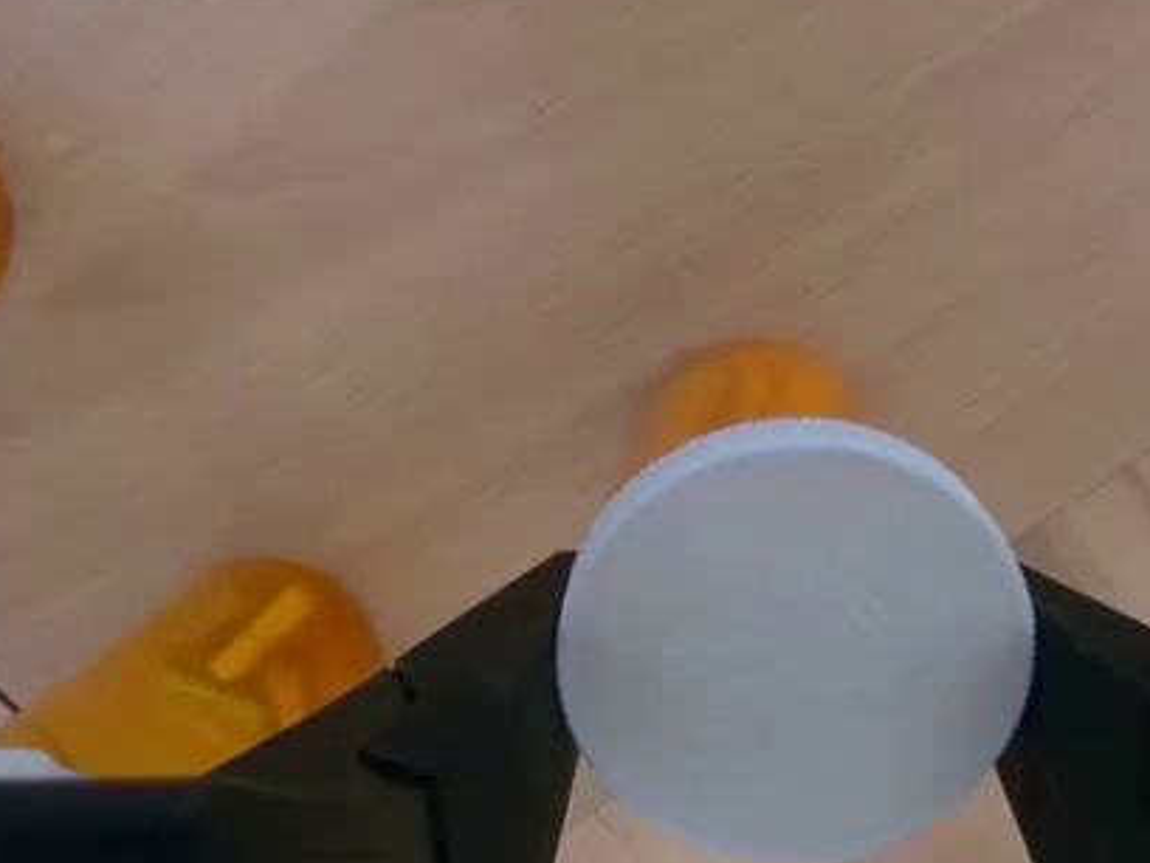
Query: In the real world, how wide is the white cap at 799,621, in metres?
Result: about 0.044 m
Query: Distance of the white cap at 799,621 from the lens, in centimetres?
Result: about 8.4 cm
